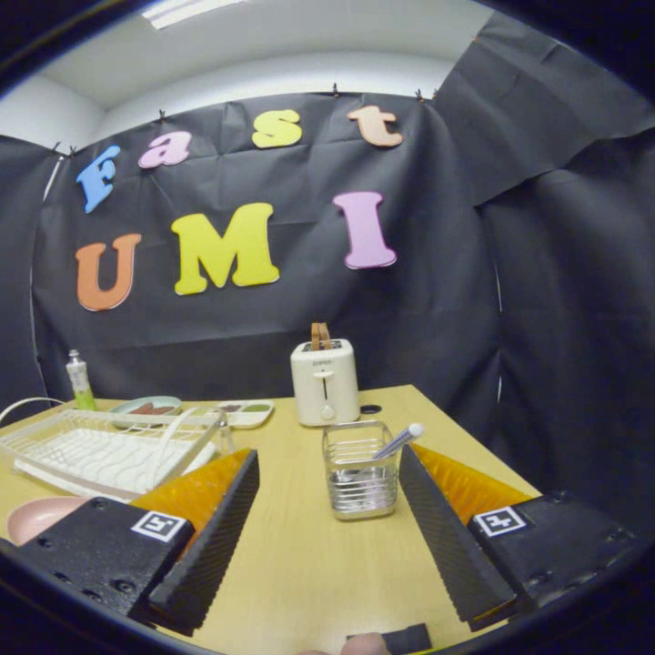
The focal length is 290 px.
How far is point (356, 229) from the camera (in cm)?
88.0
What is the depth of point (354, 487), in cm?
25.9
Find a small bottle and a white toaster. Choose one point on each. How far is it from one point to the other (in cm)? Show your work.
Small bottle: pixel (84, 397), depth ≈ 57.1 cm
White toaster: pixel (326, 389), depth ≈ 54.5 cm
Gap across the image ≈ 66.9 cm
Depth gap = 57.1 - 54.5 = 2.6 cm
Total distance = sqrt(gap across the image^2 + depth gap^2) = sqrt(66.9^2 + 2.6^2) = 67.0 cm
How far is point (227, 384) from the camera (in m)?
0.867
